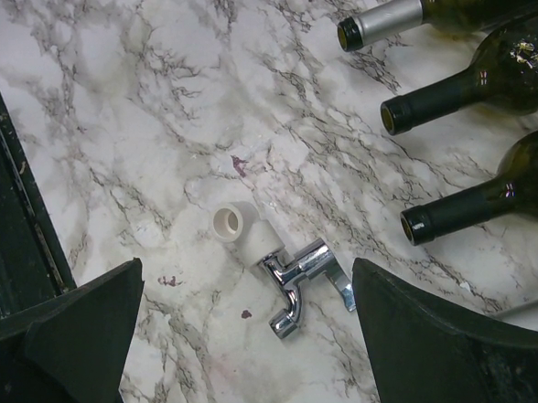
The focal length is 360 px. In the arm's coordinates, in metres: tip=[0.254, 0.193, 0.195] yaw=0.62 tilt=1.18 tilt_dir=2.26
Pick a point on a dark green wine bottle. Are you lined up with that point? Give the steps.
Dark green wine bottle: at (506, 77)
Where the gripper would land if lowered vertically: (290, 301)
Gap right in the picture: about 0.176 m
Gap up in the picture: about 0.157 m
Picture right, in the arm's axes = (cos(yaw), sin(yaw)) = (cos(0.62), sin(0.62)) = (0.814, 0.581)
Picture up, in the arm's axes = (-sin(yaw), cos(yaw)) = (-0.581, 0.814)
Move = gap right * picture right + gap up * picture up = 0.176 * (0.814, 0.581) + 0.157 * (-0.581, 0.814) = (0.052, 0.230) m
Target = tip + move = (0.254, 0.193) + (0.052, 0.230) = (0.306, 0.423) m
Length of the move = sqrt(0.052^2 + 0.230^2) = 0.236 m
Lined up (within 0.02 m)? 0.236 >= 0.02, so no
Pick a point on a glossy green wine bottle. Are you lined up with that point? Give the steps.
Glossy green wine bottle: at (520, 186)
Where the gripper would land if lowered vertically: (290, 301)
Gap right in the picture: about 0.171 m
Gap up in the picture: about 0.071 m
Picture right, in the arm's axes = (cos(yaw), sin(yaw)) = (cos(0.62), sin(0.62)) = (0.814, 0.581)
Picture up, in the arm's axes = (-sin(yaw), cos(yaw)) = (-0.581, 0.814)
Move = gap right * picture right + gap up * picture up = 0.171 * (0.814, 0.581) + 0.071 * (-0.581, 0.814) = (0.098, 0.157) m
Target = tip + move = (0.254, 0.193) + (0.098, 0.157) = (0.352, 0.350) m
Length of the move = sqrt(0.098^2 + 0.157^2) = 0.185 m
Lined up (within 0.02 m)? 0.185 >= 0.02, so no
